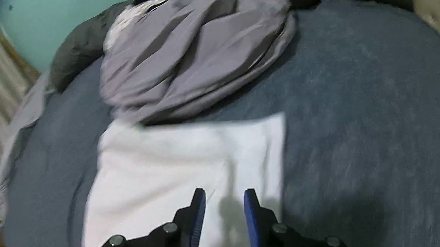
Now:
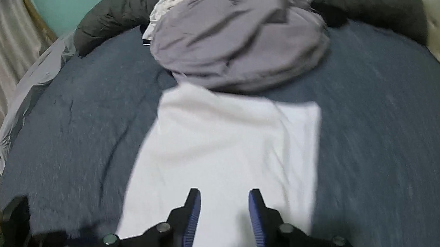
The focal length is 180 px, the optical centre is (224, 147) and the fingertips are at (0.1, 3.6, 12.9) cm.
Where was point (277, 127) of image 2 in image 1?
[223, 157]
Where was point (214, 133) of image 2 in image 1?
[146, 179]
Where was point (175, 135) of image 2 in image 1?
[114, 184]
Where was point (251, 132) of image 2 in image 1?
[187, 171]
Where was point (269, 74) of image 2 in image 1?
[215, 84]
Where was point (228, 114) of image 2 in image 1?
[157, 154]
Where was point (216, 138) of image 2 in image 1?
[149, 185]
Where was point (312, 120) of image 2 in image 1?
[272, 139]
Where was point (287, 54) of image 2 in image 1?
[238, 52]
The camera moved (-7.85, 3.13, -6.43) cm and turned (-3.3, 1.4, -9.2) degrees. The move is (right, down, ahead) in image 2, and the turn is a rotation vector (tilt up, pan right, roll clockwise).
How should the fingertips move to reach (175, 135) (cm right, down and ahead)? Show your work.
Same point in image 1: (114, 184)
Lens distortion: too large to triangulate
Estimated depth ≈ 25.6 cm
Right of the camera ≈ -7.2 cm
Down from the camera ≈ -1.8 cm
Offset = (right, down, depth) - fingertips = (-7.2, -1.8, 25.6) - (0.1, 3.6, 12.9) = (-7.3, -5.4, 12.7) cm
Is that point where the fingertips would close? no
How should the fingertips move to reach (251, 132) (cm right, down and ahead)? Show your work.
Same point in image 1: (187, 171)
Lens distortion: small
With the camera's turn undone = (187, 171) rotated by (3.3, -1.4, 9.2) degrees = (180, 154)
Shift in x = 180 - 251 = -71 px
Pixels from centre = 180 - 224 = -44 px
Depth = (focal length · move right - pixels from centre · move ahead) / shift = (180 · (-7.85) - (-44) · (-6.43)) / (-71) = (-1413 - 282.92) / (-71) = -1695.92 / (-71) = 23.9 cm
Right of the camera = (x - centre x) · depth / focal length = (251 - 224) · 23.9 / 180 = 3.6 cm
Down from the camera = (y - centre y) · depth / focal length = (132 - 147) · 23.9 / 180 = -2.0 cm
Offset = (right, down, depth) - fingertips = (3.6, -2.0, 23.9) - (0.1, 3.6, 12.9) = (3.5, -5.6, 11.0) cm
Is that point where the fingertips would close? no
